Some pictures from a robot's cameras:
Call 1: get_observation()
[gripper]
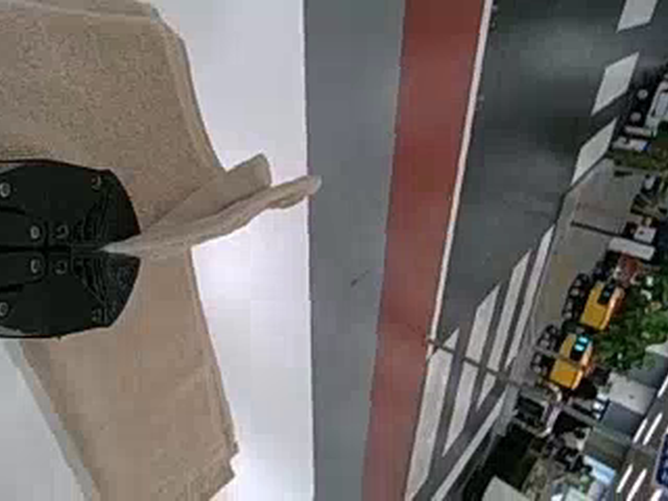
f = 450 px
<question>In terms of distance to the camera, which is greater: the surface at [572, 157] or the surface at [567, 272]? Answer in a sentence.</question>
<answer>I think the surface at [567, 272].</answer>
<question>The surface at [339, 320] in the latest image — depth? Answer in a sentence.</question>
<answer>The camera is 2.59 m from the surface at [339, 320] in the latest image.</answer>
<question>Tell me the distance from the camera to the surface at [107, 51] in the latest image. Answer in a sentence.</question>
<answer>The surface at [107, 51] in the latest image sits about 0.31 m away.</answer>
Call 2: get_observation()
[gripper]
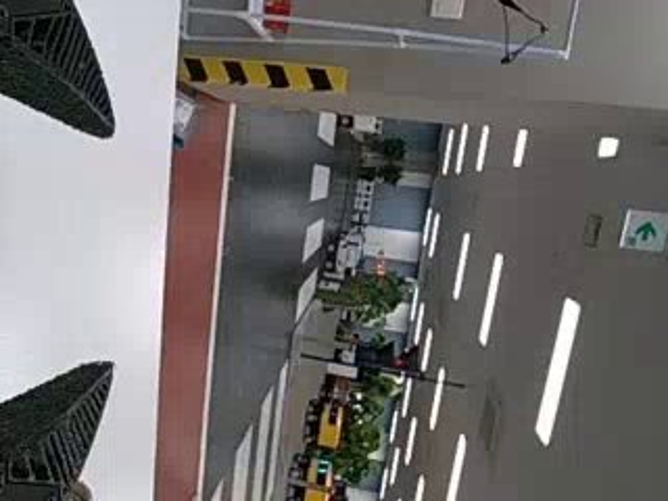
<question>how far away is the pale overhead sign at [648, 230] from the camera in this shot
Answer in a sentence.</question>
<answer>It's roughly 2.72 m from the lens.</answer>
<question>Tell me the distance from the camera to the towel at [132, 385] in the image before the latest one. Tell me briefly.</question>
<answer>Estimated at 0.43 m.</answer>
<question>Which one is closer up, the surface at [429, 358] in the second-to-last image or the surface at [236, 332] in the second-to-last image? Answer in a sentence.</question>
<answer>It's the surface at [236, 332] in the second-to-last image.</answer>
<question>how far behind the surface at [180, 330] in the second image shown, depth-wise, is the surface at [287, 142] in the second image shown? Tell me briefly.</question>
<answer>1.91 m behind.</answer>
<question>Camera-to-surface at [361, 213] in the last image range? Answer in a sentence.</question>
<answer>It's roughly 12.45 m from the lens.</answer>
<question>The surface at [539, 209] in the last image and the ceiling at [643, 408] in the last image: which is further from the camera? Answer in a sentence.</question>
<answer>The surface at [539, 209] in the last image is more distant.</answer>
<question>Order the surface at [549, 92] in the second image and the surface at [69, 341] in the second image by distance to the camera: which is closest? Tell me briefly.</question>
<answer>The surface at [69, 341] in the second image, I think.</answer>
